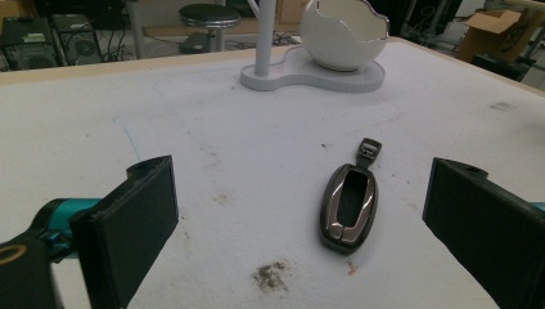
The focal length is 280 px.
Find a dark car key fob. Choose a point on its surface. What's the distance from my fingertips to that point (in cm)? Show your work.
Where the fingertips would meet: at (296, 173), depth ≈ 11.4 cm
Dark car key fob: at (351, 196), depth ≈ 22.1 cm
Ahead = object depth − fingertip depth = 22.1 − 11.4 = 10.7 cm
Right of the fingertips ≈ 5.3 cm
Down from the fingertips ≈ 2.6 cm
Straight-line distance = √(ahead² + right² + down²) = √(10.7² + 5.3² + 2.6²) = 12.2 cm
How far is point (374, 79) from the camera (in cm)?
43.3
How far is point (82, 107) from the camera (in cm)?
29.9
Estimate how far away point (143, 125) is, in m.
0.29
